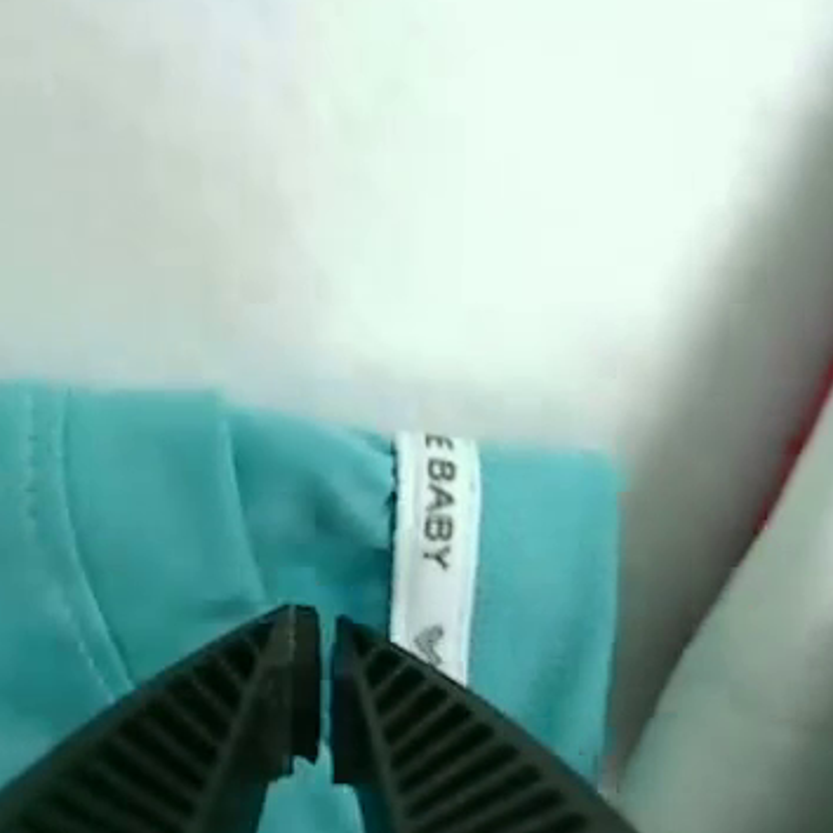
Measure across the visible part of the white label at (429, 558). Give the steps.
Actual span ≈ 1.1 cm
Edges: (394, 557), (476, 560)
Span in pixels = √((476 - 394)² + (560 - 557)²) = 82 px
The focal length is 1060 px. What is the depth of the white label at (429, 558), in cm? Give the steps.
Depth = focal length × actual span / span in pixels = 1060 × 1.1 / 82 = 14.2 cm
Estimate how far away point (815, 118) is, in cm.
12.7
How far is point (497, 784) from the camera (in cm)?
9.9
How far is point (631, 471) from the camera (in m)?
0.140
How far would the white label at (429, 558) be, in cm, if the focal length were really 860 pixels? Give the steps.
Depth = focal length × actual span / span in pixels = 860 × 1.1 / 82 = 11.5 cm
